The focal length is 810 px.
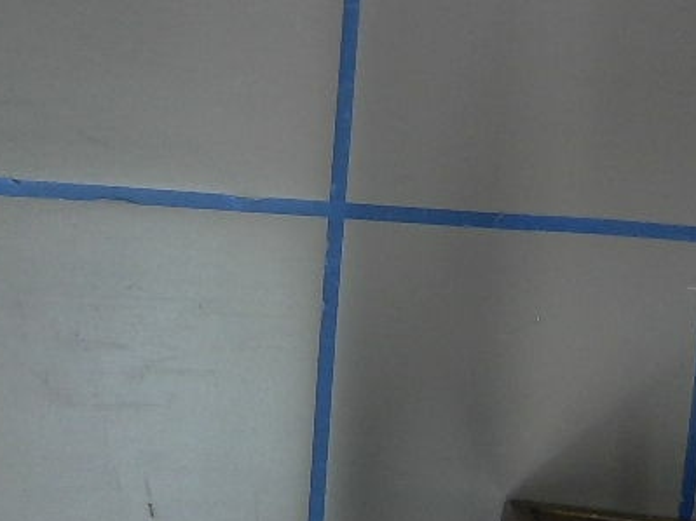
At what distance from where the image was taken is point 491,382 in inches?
19.88

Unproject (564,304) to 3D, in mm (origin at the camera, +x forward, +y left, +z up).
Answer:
(502, -136, -27)

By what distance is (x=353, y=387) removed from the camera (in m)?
0.503

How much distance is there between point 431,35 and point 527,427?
251 mm

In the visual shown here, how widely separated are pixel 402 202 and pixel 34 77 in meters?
0.229

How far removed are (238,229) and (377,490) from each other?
0.187 metres

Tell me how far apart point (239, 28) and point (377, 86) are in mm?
88

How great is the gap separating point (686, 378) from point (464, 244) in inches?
6.62

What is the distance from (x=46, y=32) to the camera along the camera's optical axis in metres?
0.480

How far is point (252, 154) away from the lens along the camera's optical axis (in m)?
0.489

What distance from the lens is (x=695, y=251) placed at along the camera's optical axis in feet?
1.646

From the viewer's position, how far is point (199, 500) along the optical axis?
506 mm

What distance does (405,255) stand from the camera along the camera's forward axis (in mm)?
497

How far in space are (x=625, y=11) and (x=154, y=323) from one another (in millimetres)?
344

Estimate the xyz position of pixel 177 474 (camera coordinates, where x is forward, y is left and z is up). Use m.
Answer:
(0.504, 0.107, -0.134)

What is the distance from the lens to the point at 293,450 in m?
0.505

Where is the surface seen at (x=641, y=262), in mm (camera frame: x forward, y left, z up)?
(501, -184, -1)

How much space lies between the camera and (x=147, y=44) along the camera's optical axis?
1.582 feet
